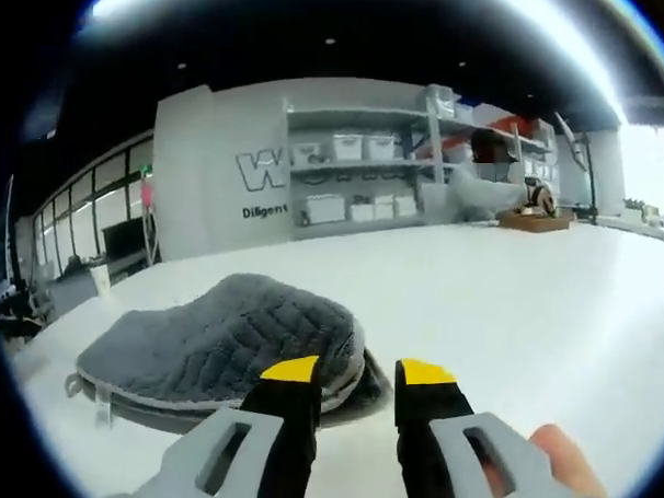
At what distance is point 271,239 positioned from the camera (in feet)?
8.675

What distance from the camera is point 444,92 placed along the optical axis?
2033 millimetres

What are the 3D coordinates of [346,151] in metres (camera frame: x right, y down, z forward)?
(0.121, -0.878, 1.957)

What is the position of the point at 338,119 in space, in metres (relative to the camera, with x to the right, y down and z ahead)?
(0.040, -1.394, 2.226)

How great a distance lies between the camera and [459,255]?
0.500m

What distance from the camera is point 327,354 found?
14.2 centimetres

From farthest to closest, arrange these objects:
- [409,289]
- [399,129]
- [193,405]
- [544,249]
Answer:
[399,129] > [544,249] > [409,289] > [193,405]

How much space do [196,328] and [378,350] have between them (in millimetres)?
175

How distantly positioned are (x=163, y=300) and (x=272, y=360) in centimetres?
41.1

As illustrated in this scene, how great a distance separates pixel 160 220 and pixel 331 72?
271.7 centimetres

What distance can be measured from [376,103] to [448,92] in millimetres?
943

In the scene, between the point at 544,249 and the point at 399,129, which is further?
the point at 399,129

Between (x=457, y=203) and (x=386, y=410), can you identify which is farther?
(x=457, y=203)

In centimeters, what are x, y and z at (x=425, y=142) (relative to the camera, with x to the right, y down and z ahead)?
(122.1, -143.6, 268.7)

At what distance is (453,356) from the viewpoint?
17.3cm

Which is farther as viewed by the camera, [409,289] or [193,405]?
[409,289]

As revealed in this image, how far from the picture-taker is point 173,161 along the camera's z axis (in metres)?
2.125

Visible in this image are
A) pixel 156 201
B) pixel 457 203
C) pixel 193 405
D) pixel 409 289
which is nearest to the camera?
pixel 193 405

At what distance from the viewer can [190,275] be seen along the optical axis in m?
0.594

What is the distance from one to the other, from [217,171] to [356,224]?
5.624ft

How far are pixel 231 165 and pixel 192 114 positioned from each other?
3.023 ft

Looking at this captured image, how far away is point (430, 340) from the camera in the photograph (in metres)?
0.205

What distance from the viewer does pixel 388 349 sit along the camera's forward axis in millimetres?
205
